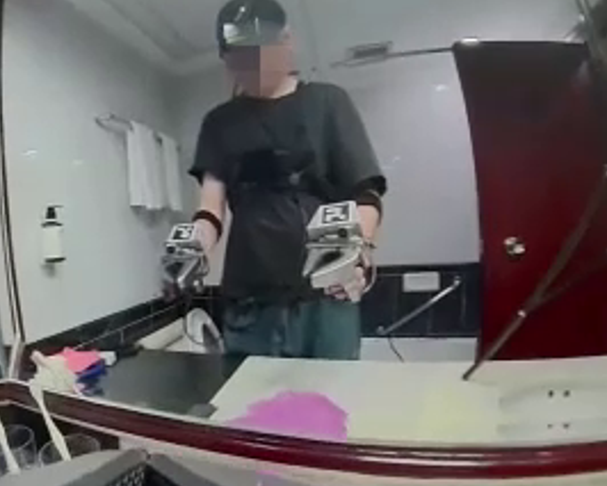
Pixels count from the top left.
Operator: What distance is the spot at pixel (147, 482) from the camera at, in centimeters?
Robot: The spot at pixel (147, 482) is at a depth of 8.3 centimeters.
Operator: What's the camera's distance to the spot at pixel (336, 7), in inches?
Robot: The range from the camera to the spot at pixel (336, 7) is 65.0 inches.
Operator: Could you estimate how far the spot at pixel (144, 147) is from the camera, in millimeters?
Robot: From where the picture was taken, the spot at pixel (144, 147) is about 1343 millimeters away.
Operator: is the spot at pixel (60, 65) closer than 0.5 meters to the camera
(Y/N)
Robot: N
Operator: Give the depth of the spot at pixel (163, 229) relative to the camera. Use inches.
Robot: The distance between the lens and the spot at pixel (163, 229) is 61.3 inches.
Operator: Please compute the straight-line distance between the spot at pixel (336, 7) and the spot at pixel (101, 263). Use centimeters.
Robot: The spot at pixel (336, 7) and the spot at pixel (101, 263) are 164.5 centimeters apart.
